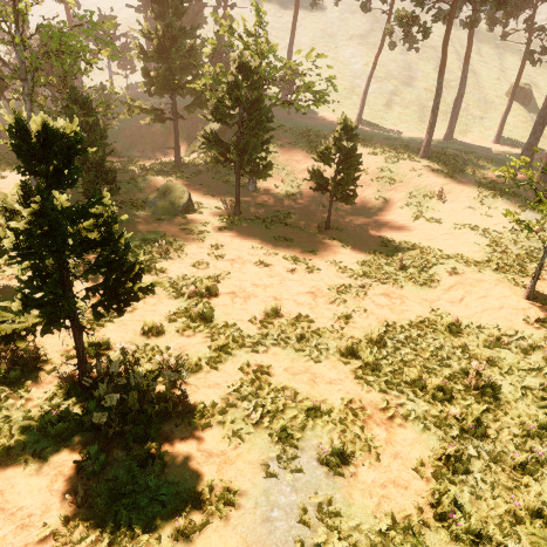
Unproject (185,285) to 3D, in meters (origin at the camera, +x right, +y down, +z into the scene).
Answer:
(-3.26, 0.40, 14.16)

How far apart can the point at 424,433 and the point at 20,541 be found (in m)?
7.82

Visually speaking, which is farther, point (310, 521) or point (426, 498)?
point (426, 498)

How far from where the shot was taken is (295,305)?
1346 cm

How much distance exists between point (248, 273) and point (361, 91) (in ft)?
158

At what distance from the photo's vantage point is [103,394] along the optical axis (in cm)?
874

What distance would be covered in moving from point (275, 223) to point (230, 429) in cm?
1477

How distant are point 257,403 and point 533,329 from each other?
937cm

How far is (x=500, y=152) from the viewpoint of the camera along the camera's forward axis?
3780 cm

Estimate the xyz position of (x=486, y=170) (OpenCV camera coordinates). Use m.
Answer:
(17.88, -8.68, 30.39)

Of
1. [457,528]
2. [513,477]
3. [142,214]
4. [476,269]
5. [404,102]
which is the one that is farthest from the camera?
[404,102]

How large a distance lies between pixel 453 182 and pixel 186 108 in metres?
21.7

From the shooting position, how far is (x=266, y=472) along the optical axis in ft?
24.4

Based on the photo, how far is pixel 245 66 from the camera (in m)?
18.8

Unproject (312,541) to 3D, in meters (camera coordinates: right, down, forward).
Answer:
(0.65, 4.42, 6.37)

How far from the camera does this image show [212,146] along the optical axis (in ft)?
66.5

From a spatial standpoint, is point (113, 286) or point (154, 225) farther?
point (154, 225)

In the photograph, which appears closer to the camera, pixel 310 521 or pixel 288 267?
pixel 310 521

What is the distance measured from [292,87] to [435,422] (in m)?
40.2

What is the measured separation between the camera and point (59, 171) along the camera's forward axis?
6.70 m

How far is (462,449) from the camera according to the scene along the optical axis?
822 centimetres

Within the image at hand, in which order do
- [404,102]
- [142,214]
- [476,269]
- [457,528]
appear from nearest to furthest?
1. [457,528]
2. [476,269]
3. [142,214]
4. [404,102]

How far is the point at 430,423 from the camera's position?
8.78 metres
